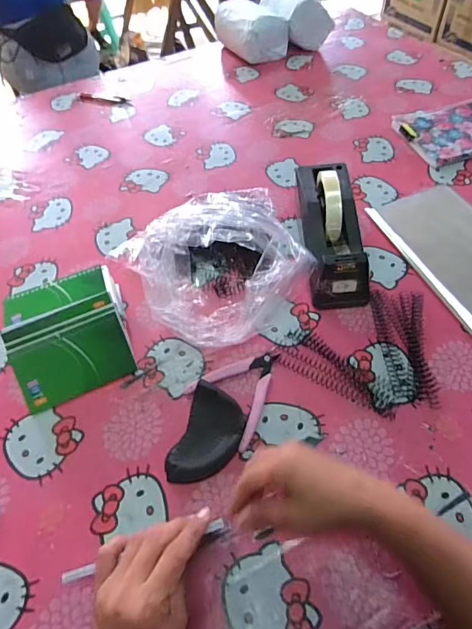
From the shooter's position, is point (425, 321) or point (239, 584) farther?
point (425, 321)

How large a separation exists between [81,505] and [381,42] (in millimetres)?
1173

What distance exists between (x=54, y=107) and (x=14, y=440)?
774 millimetres

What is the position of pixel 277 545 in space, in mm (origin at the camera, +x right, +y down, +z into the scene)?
(41, 218, 430)

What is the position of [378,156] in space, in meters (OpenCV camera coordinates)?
(0.268, -0.298, 0.720)

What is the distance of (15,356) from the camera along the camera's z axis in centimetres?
50.9

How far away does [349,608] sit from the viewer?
15.80 inches

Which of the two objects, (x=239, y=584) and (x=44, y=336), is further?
(x=44, y=336)

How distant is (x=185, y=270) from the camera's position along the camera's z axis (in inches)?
22.24

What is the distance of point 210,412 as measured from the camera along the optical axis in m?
0.485

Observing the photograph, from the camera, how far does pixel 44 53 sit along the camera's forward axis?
1.335 metres

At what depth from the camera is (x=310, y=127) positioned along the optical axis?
2.584 feet

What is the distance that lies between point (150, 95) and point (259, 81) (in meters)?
0.261

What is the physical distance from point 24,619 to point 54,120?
34.58 inches

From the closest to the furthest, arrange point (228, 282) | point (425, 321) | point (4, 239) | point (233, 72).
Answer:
point (425, 321) → point (228, 282) → point (4, 239) → point (233, 72)

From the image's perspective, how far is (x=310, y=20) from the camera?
35.42 inches

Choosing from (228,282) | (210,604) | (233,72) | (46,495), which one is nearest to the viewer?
(210,604)

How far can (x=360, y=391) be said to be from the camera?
0.490m

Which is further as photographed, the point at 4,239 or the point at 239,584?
the point at 4,239

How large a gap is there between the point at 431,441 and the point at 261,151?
569 millimetres

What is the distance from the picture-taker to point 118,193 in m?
0.729

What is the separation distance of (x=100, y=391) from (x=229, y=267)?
23.7cm

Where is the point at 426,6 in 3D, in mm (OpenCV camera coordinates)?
(919, -1484, 1728)
